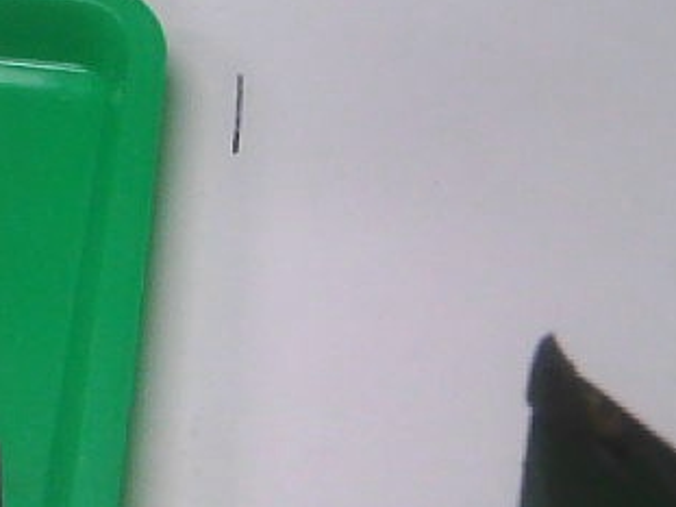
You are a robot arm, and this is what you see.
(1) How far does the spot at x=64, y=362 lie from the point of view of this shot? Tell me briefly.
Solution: Looks like 35.0 cm.
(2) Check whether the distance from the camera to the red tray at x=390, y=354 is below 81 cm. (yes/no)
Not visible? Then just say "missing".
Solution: missing
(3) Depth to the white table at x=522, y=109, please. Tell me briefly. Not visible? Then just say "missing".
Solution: That's 43.7 cm.
